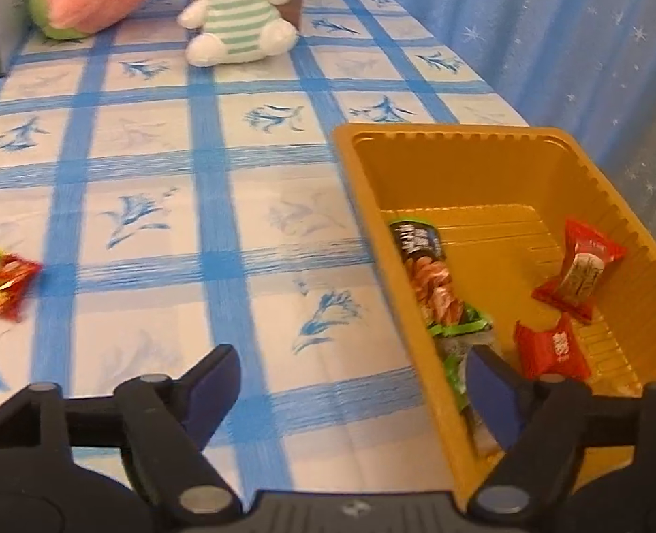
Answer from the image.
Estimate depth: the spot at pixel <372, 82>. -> The camera is 53.1 centimetres from the spot at pixel <372, 82>.
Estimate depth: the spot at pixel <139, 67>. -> The camera is 49.6 centimetres from the spot at pixel <139, 67>.
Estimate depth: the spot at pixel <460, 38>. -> The camera is 81.5 centimetres from the spot at pixel <460, 38>.
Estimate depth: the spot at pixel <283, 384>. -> The camera is 29.3 centimetres from the spot at pixel <283, 384>.
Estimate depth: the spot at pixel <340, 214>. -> The camera is 39.2 centimetres from the spot at pixel <340, 214>.
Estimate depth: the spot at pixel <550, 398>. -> The camera is 9.1 centimetres from the spot at pixel <550, 398>.
